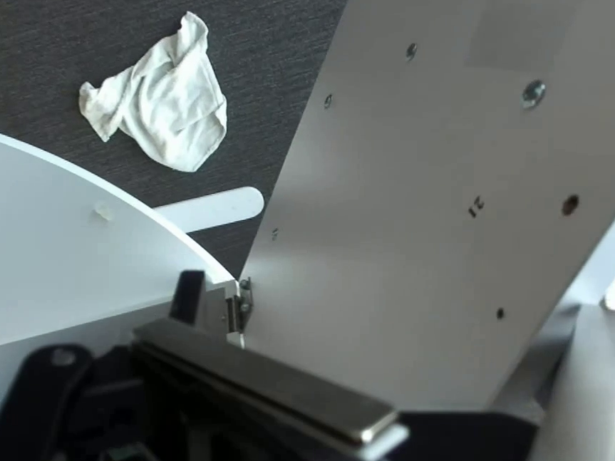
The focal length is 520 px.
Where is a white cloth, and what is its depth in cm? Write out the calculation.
Location: (168, 100)
Endpoints: (138, 61), (206, 160)
Apparent span = sqrt((206 - 138)^2 + (160 - 61)^2) = 120 px
Real span ≈ 26.7 cm
Depth = focal length * real span / apparent span = 520 * 26.7 / 120 = 115.7 cm
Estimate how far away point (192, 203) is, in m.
1.302
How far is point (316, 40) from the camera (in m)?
1.157
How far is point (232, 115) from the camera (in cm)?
121.6
